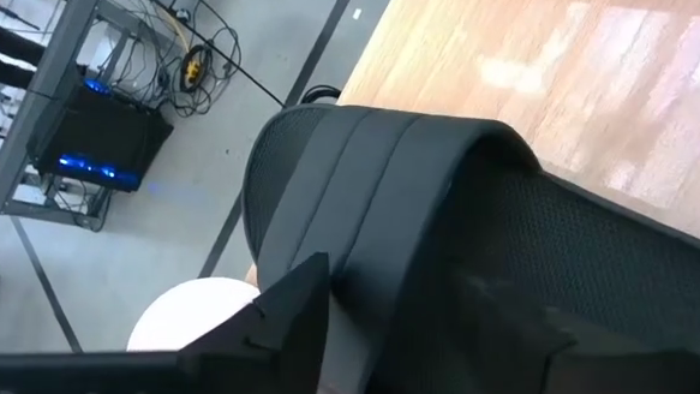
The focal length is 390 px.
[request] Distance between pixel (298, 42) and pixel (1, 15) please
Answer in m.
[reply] 1.33 m
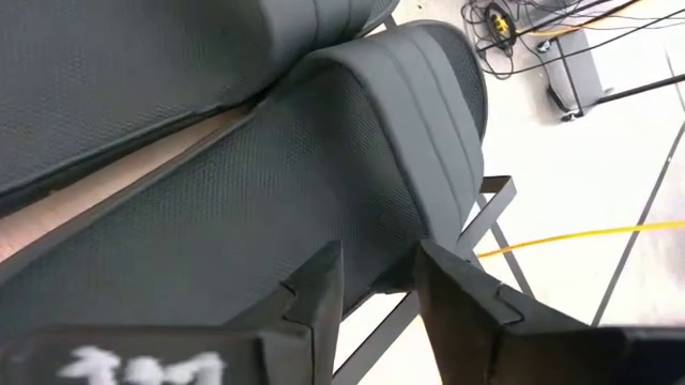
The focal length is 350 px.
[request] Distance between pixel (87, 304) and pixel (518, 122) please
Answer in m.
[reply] 2.20 m
